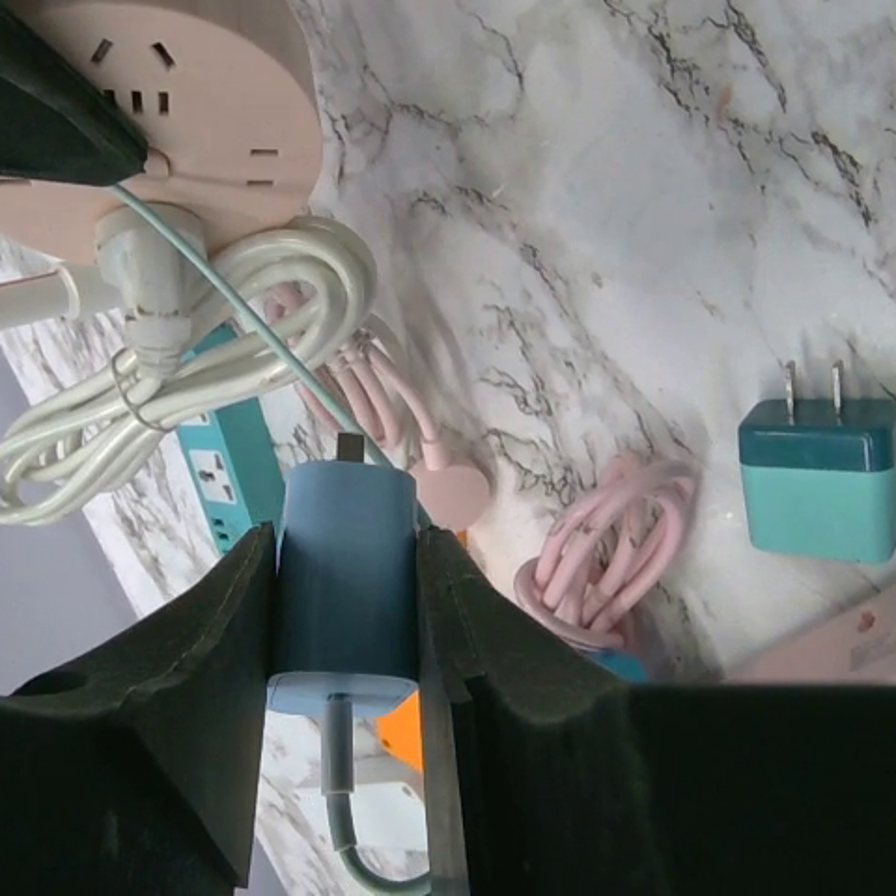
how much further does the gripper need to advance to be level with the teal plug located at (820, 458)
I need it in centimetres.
5.4
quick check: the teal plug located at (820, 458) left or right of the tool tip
right
